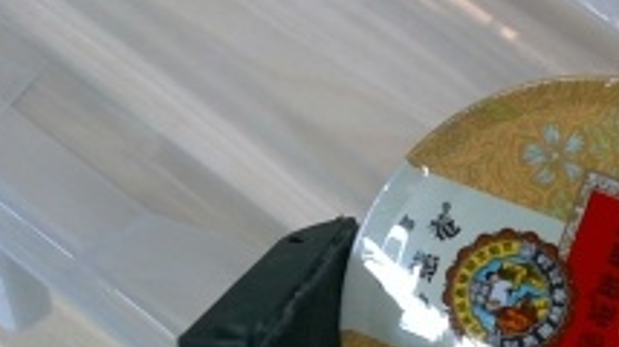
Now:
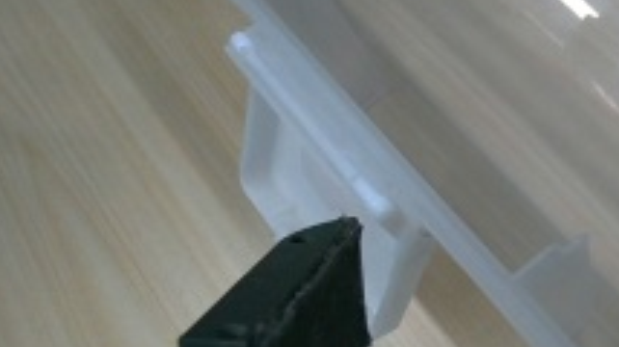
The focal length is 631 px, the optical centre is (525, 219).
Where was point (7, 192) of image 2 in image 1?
out of view
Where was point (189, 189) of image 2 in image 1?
out of view
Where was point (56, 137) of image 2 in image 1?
out of view
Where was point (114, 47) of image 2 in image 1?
out of view
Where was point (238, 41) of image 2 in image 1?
out of view
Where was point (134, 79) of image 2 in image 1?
out of view
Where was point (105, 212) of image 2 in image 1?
out of view
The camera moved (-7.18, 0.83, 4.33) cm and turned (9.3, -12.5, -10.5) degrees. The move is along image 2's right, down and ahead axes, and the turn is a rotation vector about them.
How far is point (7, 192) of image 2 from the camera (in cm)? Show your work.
In image 1: out of view, so can't triangulate
Depth ≈ 25.8 cm
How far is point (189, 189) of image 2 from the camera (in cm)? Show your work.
In image 1: out of view, so can't triangulate
Depth ≈ 24.9 cm
